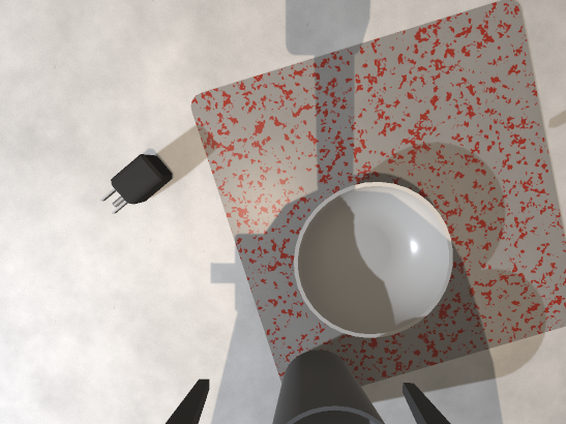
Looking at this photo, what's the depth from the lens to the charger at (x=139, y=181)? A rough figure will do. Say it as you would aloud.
Two hundred seventy-five millimetres.
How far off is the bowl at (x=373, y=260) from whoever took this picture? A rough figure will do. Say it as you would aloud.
Three hundred thirteen millimetres.
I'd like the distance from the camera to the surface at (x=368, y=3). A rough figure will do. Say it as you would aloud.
Two hundred ninety-three millimetres.
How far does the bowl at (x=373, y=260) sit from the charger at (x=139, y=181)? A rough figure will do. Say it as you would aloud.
One hundred ninety-nine millimetres.
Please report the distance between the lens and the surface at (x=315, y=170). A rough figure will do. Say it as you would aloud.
Three hundred eight millimetres.
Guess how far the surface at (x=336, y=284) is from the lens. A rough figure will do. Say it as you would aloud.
Three hundred thirteen millimetres.
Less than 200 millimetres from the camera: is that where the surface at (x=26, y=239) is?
No.
